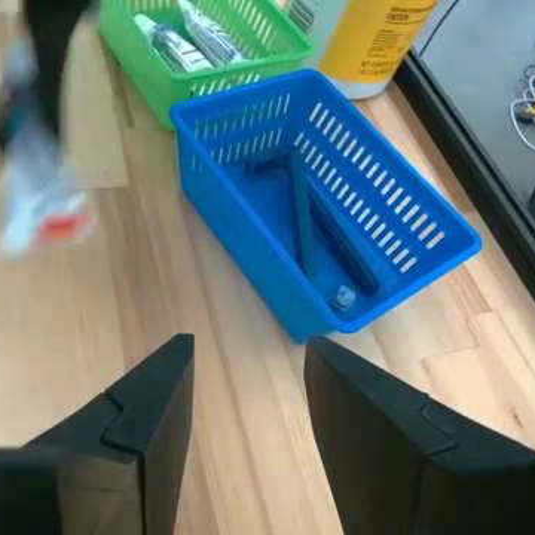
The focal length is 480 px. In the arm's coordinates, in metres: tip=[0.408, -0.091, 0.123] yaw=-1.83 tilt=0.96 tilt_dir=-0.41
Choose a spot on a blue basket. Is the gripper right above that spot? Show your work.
Blue basket: at (283, 113)
Going straight down, the gripper lands at: (178, 469)
Offset right in the image ≈ 0.055 m
Offset up in the image ≈ 0.213 m
Image right, in the arm's axes = (cos(yaw), sin(yaw)) = (cos(-1.83), sin(-1.83)) = (-0.256, -0.967)
Image up, in the arm's axes = (-sin(yaw), cos(yaw)) = (0.967, -0.256)
Move = offset right × image right + offset up × image up = 0.055 × (-0.256, -0.967) + 0.213 × (0.967, -0.256) = (0.192, -0.108) m
New position = tip + move = (0.408, -0.091) + (0.192, -0.108) = (0.600, -0.199) m
Distance to move = √(0.192² + (-0.108)²) = 0.220 m
Lined up (within 0.02 m)? 0.220 ≥ 0.02, so no
